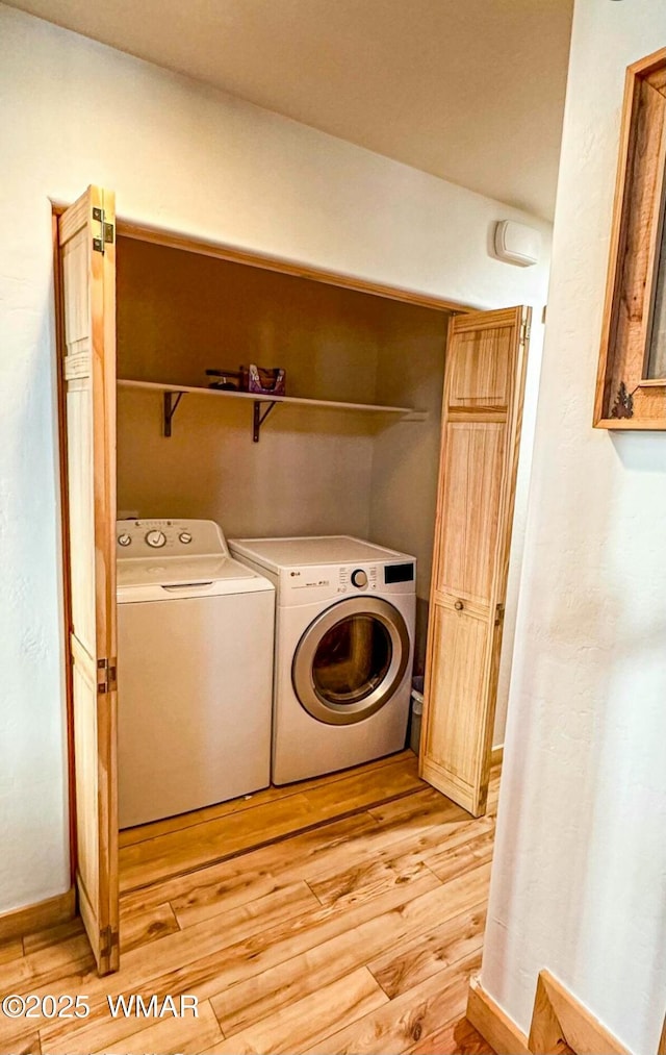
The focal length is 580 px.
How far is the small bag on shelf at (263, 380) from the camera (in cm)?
265.8
